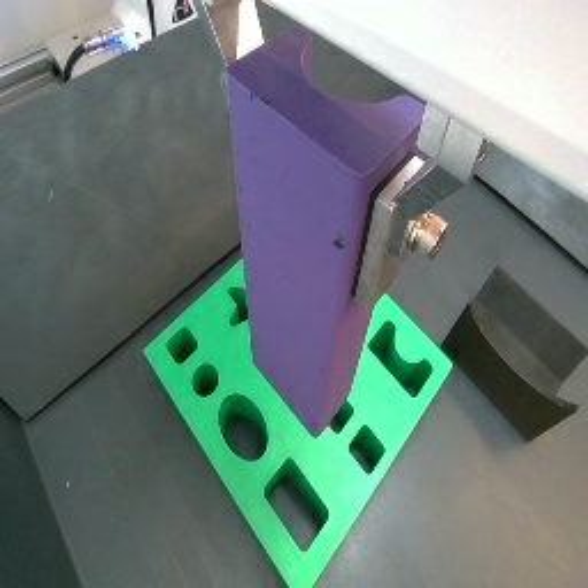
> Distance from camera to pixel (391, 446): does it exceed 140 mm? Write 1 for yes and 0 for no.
1
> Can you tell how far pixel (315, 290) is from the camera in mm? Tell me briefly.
The z-distance from the camera to pixel (315, 290) is 148 mm.
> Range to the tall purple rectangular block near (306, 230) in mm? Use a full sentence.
The estimated depth of the tall purple rectangular block near (306, 230) from the camera is 134 mm.
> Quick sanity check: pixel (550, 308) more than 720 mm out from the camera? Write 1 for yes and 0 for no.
0
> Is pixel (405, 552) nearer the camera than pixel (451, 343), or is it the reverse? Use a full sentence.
Of pixel (405, 552) and pixel (451, 343), the one in front from the camera's view is pixel (405, 552).
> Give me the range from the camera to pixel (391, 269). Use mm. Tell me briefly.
The distance from the camera to pixel (391, 269) is 136 mm.
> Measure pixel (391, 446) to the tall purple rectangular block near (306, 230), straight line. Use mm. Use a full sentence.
In the real scene, pixel (391, 446) and the tall purple rectangular block near (306, 230) are separated by 254 mm, point to point.
